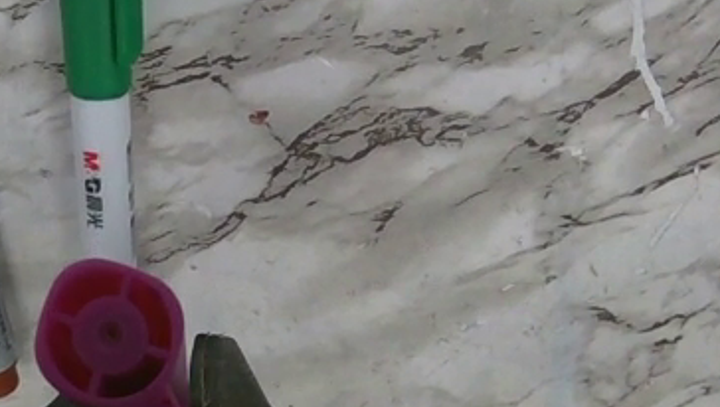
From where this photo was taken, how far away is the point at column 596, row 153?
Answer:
~18.4 cm
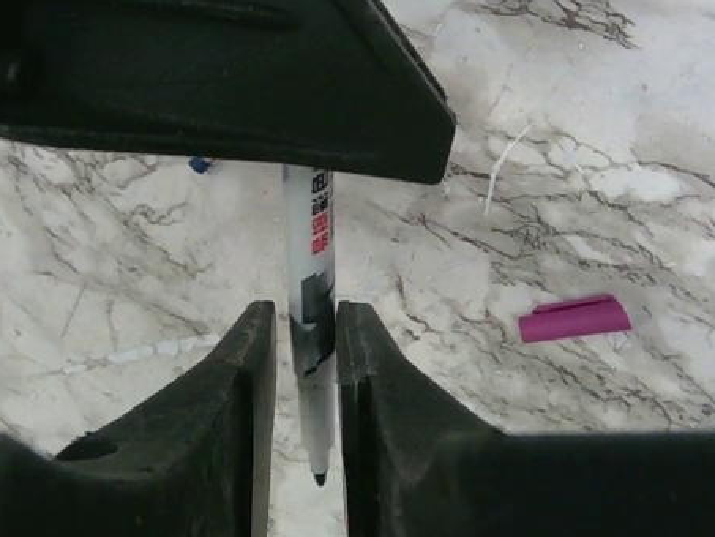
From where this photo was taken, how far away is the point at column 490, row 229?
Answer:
~28.8 cm
